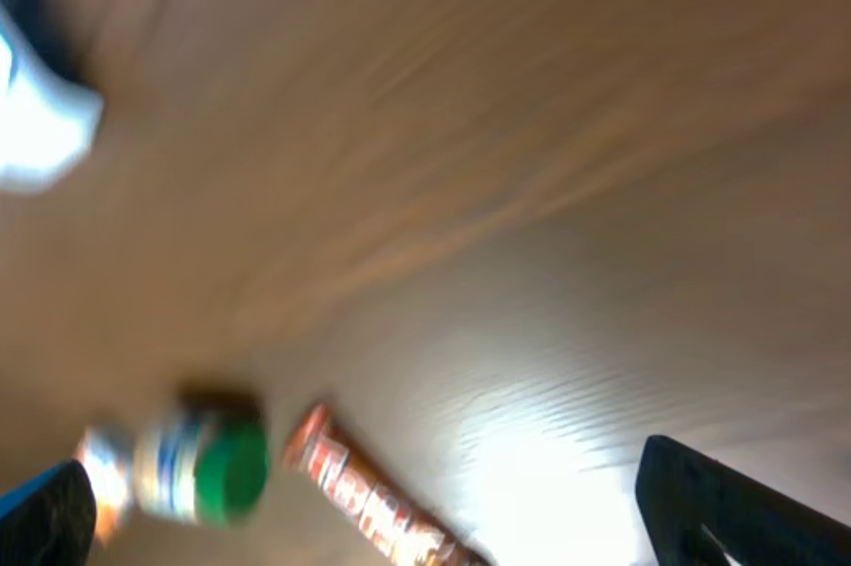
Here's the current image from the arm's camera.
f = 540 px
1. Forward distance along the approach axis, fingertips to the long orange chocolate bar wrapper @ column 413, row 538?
around 0.203 m
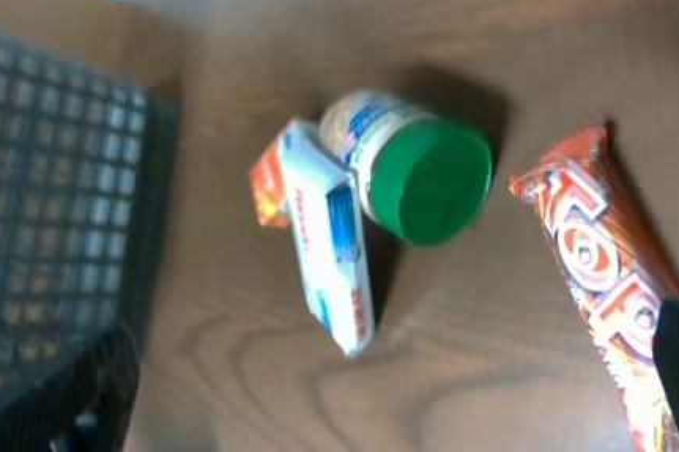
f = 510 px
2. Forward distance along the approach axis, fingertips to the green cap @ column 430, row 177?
around 0.154 m
